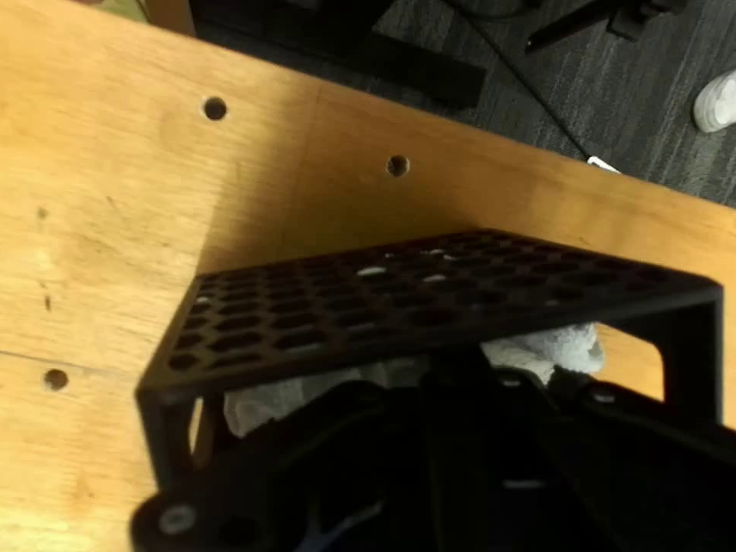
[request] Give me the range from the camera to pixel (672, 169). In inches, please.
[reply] 49.3
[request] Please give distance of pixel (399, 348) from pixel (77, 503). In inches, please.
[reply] 8.1
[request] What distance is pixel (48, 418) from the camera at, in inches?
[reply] 9.3
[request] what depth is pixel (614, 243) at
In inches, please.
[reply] 10.9
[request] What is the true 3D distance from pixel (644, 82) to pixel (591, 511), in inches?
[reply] 51.8
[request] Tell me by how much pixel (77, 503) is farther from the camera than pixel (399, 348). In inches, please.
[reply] 5.0
